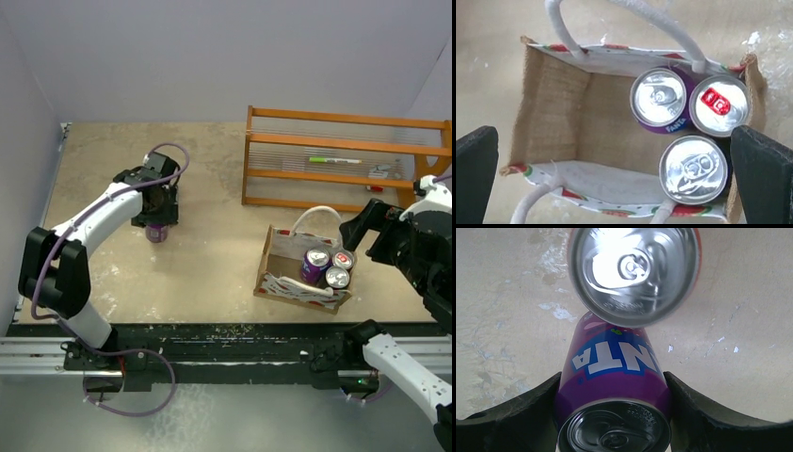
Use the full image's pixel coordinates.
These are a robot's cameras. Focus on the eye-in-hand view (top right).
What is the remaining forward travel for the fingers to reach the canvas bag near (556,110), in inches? I'd say 6.9 inches.
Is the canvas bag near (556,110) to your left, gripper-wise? Yes.
